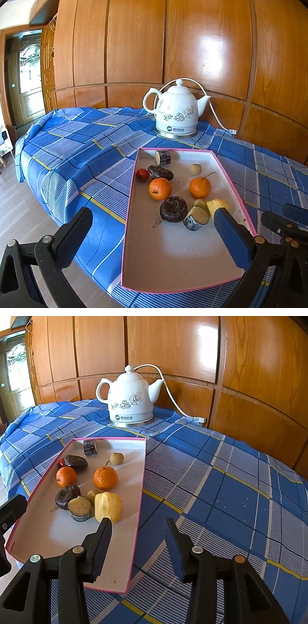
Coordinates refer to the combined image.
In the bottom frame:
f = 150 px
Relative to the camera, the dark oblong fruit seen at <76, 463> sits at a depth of 25.2 cm.
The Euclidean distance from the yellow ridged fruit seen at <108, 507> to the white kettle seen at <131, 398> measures 33.2 cm.
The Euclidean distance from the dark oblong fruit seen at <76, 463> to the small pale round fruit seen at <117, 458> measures 8.2 cm.
